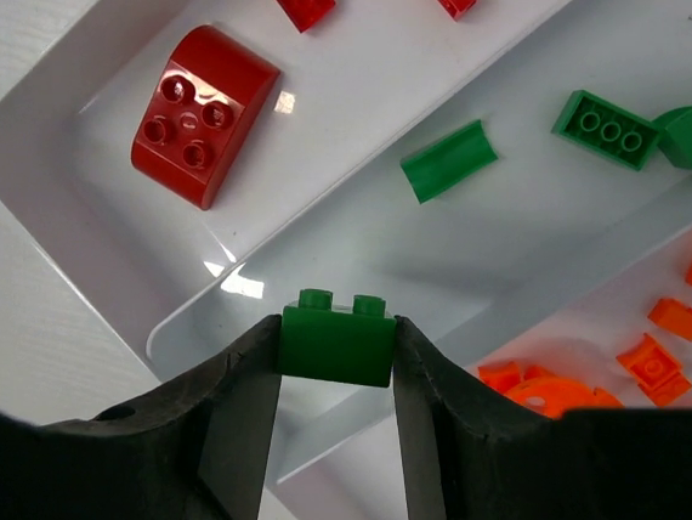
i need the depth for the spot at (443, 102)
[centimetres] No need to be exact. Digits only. 17
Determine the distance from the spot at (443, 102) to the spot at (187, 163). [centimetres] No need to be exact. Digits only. 10
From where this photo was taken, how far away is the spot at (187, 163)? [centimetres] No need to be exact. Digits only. 17
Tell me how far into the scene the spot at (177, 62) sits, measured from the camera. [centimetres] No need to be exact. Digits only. 17
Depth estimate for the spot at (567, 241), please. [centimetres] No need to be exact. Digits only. 18
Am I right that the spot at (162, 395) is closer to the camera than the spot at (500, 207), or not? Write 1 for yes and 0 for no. 1
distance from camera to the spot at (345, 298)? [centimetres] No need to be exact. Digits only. 20
